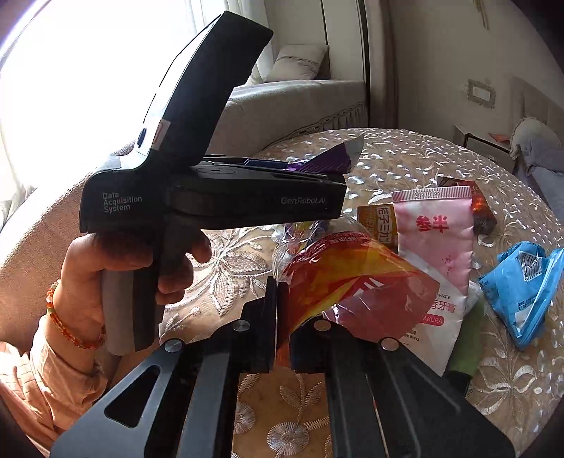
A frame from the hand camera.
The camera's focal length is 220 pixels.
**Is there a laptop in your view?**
No, there isn't.

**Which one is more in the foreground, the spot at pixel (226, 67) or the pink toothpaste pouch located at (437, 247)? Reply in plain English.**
It's the spot at pixel (226, 67).

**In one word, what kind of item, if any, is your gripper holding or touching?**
Wrapper

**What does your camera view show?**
A person's hand holds a black handheld device over a floral-embroidered cloth strewn with colorful wrappers and packets, with black gripper jaws in the foreground.

